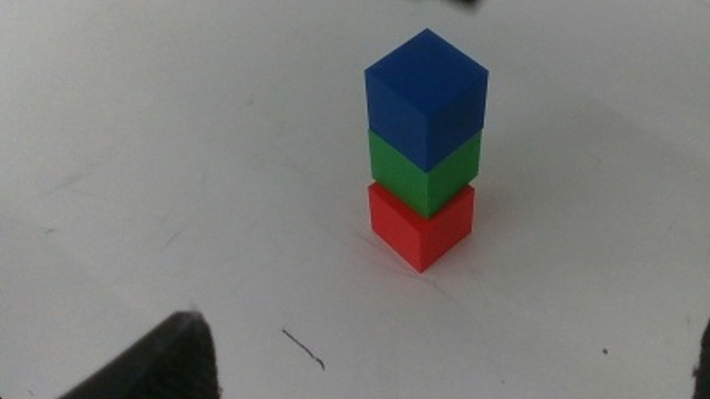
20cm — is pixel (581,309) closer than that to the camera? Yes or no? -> no
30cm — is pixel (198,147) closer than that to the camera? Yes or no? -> no
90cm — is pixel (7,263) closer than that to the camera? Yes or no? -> yes
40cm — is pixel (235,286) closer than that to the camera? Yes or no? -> no
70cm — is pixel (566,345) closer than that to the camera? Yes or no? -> yes
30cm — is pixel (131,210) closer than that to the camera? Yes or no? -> no
